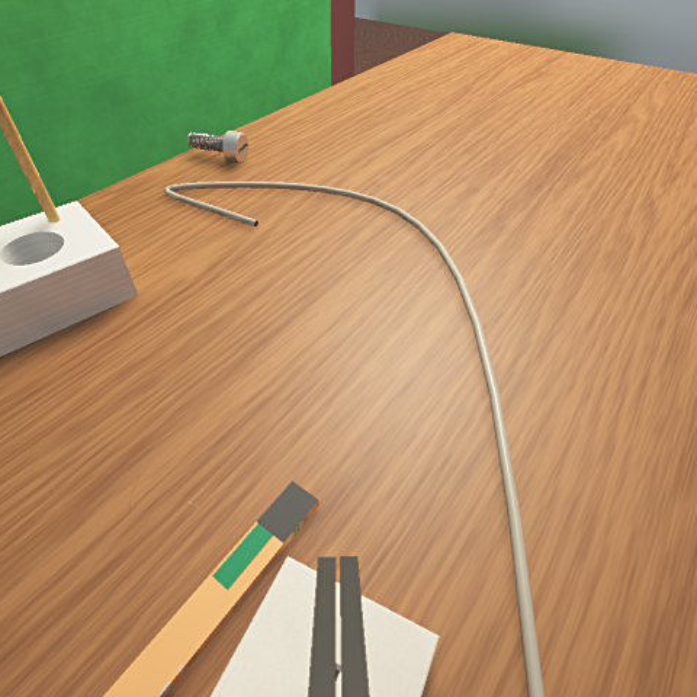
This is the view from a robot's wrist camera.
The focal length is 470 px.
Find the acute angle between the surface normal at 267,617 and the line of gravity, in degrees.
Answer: 0°
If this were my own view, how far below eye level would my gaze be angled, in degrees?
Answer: 46°
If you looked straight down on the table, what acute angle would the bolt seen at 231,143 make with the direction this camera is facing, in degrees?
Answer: 72°
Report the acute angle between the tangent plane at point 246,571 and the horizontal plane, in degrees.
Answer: 0°
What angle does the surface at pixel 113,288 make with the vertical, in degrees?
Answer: 0°
